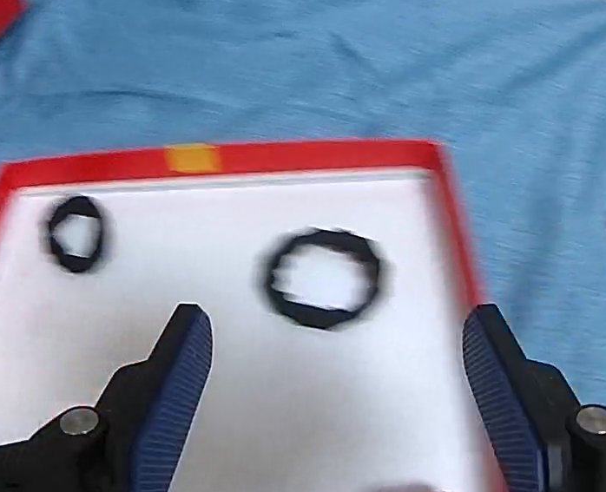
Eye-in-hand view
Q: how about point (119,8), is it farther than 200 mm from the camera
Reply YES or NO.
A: YES.
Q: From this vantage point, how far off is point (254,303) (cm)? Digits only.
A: 25.7
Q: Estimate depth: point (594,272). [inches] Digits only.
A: 10.2
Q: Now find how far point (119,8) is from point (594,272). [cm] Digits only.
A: 43.4
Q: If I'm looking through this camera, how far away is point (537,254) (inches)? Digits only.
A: 10.5
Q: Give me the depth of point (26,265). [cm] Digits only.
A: 27.4
